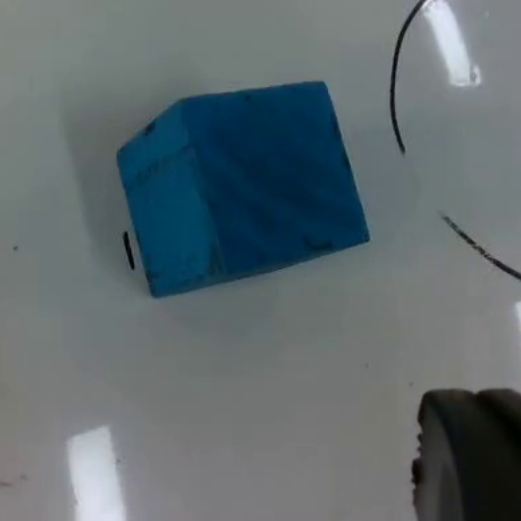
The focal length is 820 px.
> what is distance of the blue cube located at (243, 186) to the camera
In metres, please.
The depth is 0.223 metres.
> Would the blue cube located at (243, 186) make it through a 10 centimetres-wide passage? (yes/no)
Yes
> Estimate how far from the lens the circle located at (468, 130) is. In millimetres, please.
Depth: 330 millimetres.
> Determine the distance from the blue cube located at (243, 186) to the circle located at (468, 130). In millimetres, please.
150 millimetres
